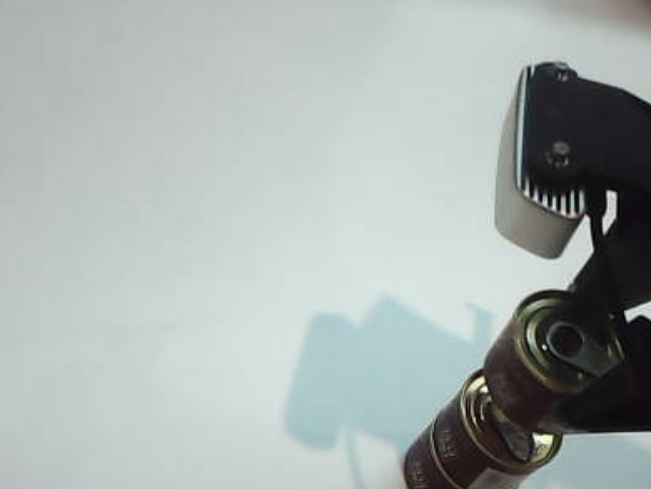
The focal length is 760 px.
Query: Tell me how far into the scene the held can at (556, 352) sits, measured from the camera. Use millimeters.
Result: 297 millimeters
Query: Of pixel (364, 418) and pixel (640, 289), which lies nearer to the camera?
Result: pixel (640, 289)
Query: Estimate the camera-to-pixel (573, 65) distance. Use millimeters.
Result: 741 millimeters
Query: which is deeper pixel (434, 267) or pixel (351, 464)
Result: pixel (434, 267)
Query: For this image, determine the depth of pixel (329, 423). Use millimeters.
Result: 392 millimeters
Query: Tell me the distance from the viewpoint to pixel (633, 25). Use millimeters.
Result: 854 millimeters
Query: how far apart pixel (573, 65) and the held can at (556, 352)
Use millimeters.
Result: 518 millimeters
